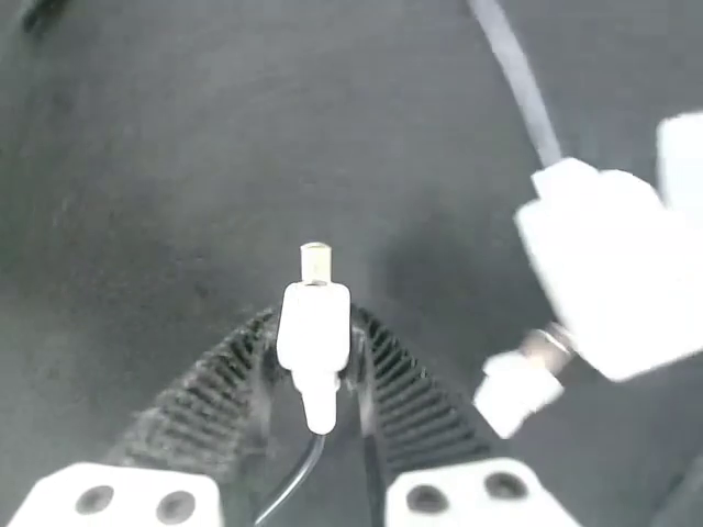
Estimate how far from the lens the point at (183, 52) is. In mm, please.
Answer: 147 mm
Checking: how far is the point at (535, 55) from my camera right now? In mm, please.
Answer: 138 mm
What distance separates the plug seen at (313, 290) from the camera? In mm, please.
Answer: 122 mm
